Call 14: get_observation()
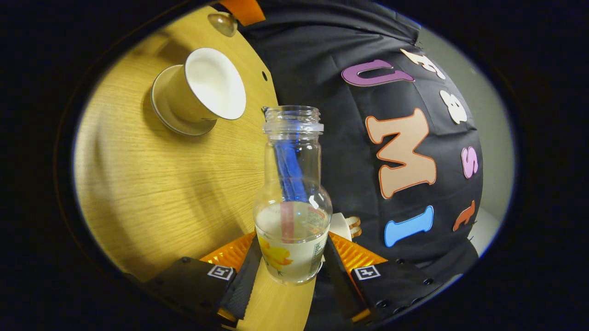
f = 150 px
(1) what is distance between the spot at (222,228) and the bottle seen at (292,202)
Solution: 14.7 cm.
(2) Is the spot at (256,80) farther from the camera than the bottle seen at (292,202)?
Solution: Yes.
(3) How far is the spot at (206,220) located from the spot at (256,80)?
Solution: 48.2 cm.
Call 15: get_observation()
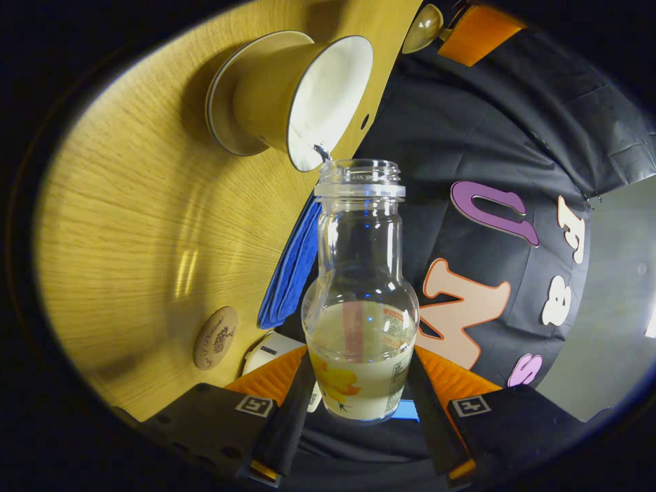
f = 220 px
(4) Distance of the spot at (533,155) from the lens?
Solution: 41.5 cm.
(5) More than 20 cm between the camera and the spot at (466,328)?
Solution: Yes.
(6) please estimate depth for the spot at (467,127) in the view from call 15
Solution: 47.2 cm.
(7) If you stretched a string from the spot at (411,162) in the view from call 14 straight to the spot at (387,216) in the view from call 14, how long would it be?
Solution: 22.9 cm.
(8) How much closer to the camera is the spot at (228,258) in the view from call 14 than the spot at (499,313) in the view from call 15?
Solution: 35.2 cm.
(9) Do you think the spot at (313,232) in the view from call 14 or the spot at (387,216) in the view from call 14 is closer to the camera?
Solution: The spot at (313,232) in the view from call 14.
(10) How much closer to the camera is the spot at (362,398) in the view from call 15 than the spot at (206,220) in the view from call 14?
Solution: 6.8 cm.
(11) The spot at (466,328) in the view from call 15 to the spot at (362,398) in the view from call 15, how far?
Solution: 50.6 cm.
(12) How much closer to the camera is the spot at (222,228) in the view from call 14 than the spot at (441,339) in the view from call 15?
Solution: 26.8 cm.
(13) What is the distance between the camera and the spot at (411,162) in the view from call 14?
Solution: 38.6 cm.
